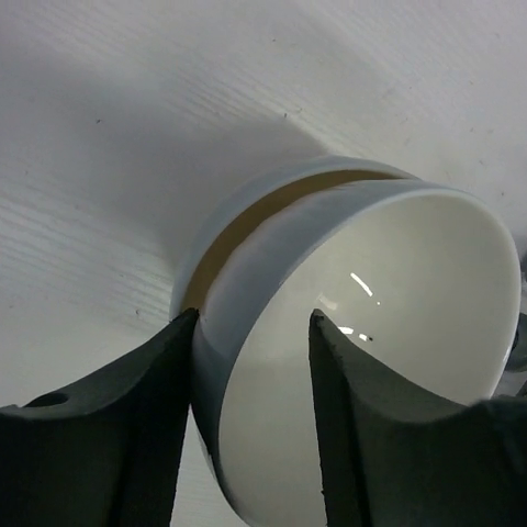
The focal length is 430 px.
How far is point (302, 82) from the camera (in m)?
0.183
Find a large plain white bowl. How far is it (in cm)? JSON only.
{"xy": [408, 262], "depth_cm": 16.7}
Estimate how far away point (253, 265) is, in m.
0.116
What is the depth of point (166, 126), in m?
0.175
